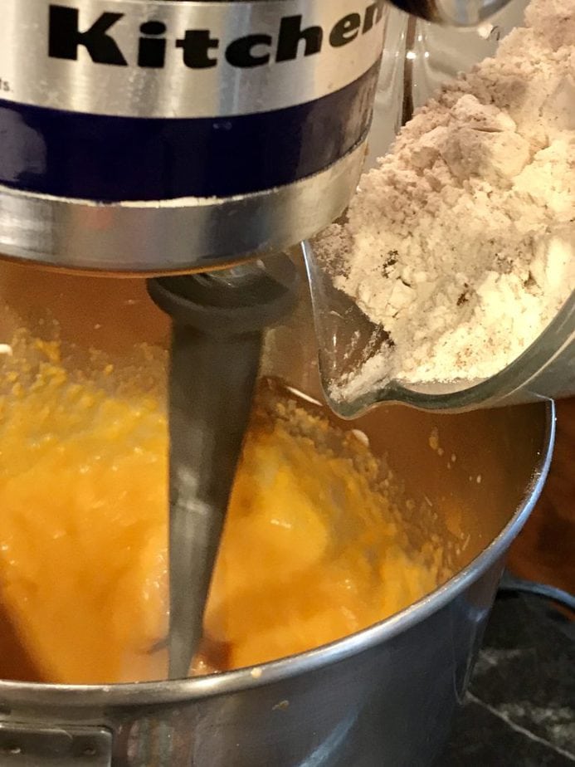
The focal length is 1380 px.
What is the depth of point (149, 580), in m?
0.707
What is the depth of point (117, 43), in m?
0.340
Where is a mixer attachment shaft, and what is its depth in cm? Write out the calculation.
Position in the image: (211, 416)
Edge pixels: (172, 678), (231, 270)
Size in pixels = √((231 − 172)² + (678 − 270)²) = 412 px
True size ≈ 14.0 cm
Distance from the camera = focal length × true size ÷ size in pixels = 1380 × 14.0 ÷ 412 = 46.9 cm
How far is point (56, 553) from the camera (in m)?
0.711
